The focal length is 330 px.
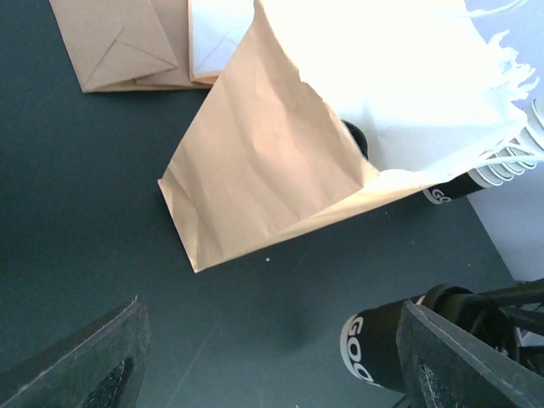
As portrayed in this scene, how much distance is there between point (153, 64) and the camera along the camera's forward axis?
407 mm

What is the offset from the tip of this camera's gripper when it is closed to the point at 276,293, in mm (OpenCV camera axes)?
(4, 71, 302)

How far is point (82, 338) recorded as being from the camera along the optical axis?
6.8 centimetres

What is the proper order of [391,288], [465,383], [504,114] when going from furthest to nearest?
1. [391,288]
2. [504,114]
3. [465,383]

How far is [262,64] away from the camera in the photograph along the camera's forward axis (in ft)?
0.58

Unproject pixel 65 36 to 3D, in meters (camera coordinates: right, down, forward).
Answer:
(-0.251, -0.206, 0.398)

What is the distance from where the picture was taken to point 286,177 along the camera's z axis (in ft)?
0.64

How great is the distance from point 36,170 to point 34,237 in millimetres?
71

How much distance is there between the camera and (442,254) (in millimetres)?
573

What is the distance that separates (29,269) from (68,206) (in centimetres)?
6.8

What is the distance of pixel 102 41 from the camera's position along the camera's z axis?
1.322 feet

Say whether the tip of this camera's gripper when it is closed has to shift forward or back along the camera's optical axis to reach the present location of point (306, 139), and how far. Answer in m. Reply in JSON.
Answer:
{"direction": "forward", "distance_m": 0.077}

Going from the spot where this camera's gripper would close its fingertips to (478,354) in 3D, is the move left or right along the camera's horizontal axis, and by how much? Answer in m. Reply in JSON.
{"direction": "right", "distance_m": 0.039}

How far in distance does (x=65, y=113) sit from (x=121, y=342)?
37.2 cm

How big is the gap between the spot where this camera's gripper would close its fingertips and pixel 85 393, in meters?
0.05

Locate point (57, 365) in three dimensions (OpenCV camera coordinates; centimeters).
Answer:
(-3.8, 2.8, 5.8)

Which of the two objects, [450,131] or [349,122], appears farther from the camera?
[349,122]

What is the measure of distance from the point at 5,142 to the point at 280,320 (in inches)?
13.46

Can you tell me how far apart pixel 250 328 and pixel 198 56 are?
1.194ft

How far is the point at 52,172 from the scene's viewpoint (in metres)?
0.34

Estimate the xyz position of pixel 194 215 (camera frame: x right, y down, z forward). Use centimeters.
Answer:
(-7.8, 0.9, 33.2)

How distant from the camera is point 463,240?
0.62m

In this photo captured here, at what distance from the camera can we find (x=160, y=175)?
15.32 inches

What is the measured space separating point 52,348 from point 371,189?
0.13m

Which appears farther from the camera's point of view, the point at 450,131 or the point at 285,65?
the point at 450,131

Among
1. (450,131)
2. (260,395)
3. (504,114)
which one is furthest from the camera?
(260,395)

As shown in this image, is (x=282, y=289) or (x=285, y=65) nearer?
(x=285, y=65)
